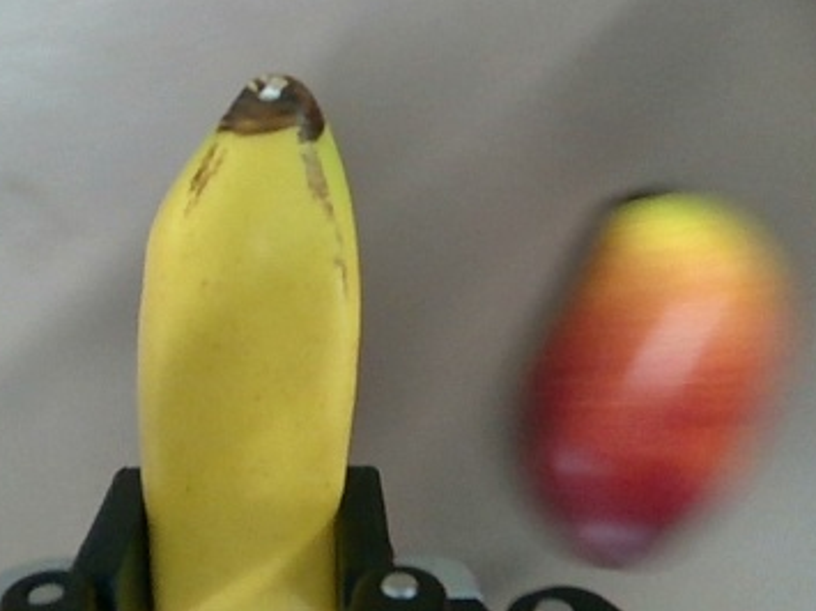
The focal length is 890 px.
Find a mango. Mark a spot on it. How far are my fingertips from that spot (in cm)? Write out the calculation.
Where the fingertips would meet: pixel (247, 518), depth: about 16.4 cm
Mango: pixel (653, 373), depth: about 26.4 cm
Forward = object depth - fingertip depth = 26.4 - 16.4 = 10.0 cm
Right of the fingertips: about 11.4 cm
Down from the fingertips: about -0.5 cm
Total distance = sqrt(forward^2 + right^2 + down^2) = sqrt(10.0^2 + 11.4^2 + (-0.5)^2) = 15.2 cm
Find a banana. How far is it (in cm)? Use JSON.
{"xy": [247, 359], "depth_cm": 14.1}
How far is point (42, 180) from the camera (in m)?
0.284
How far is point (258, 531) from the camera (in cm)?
14.2
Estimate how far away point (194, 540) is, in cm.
14.3
